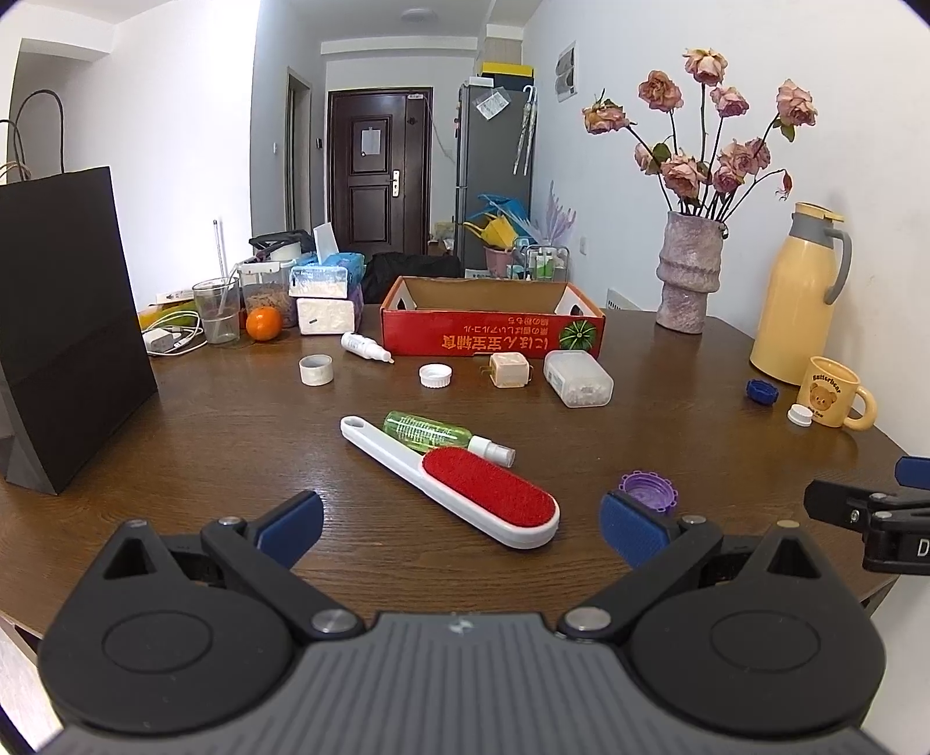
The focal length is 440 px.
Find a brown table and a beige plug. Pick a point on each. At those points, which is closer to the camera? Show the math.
Brown table: pixel (232, 418), depth ≈ 47.1 cm
Beige plug: pixel (510, 370), depth ≈ 55.5 cm
Compare the depths: 47.1 < 55.5
Closer to the camera: brown table
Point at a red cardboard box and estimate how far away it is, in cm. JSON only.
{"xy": [494, 325], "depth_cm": 62.6}
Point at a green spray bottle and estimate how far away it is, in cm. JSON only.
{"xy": [429, 432], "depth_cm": 41.5}
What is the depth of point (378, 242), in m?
4.857
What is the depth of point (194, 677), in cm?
4.0
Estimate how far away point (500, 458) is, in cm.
39.7
